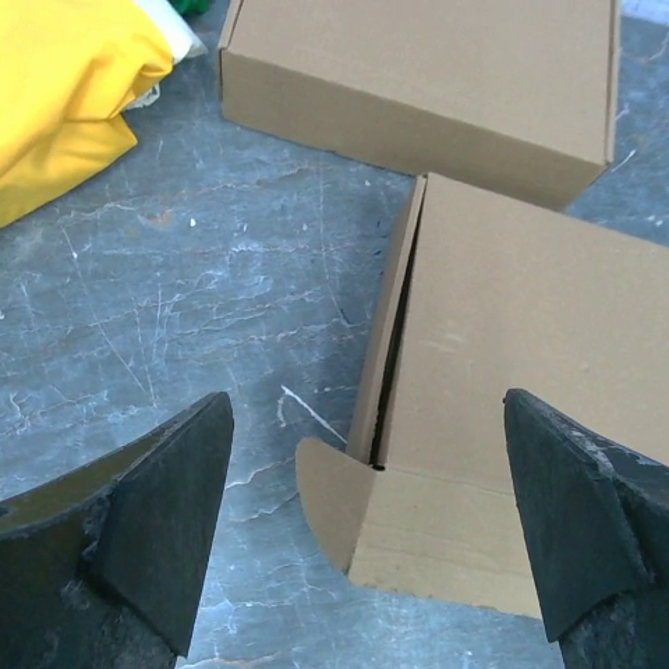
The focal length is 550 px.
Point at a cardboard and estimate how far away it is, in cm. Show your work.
Pixel: (489, 94)
Edges: (222, 104), (615, 104)
Span in pixels = 615 − 222 = 393 px
True span ≈ 26.8 cm
Distance from the camera = focal length × true span ÷ span in pixels = 550 × 26.8 ÷ 393 = 37.5 cm
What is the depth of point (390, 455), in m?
0.25
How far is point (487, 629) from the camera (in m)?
0.32
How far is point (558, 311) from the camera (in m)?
0.31
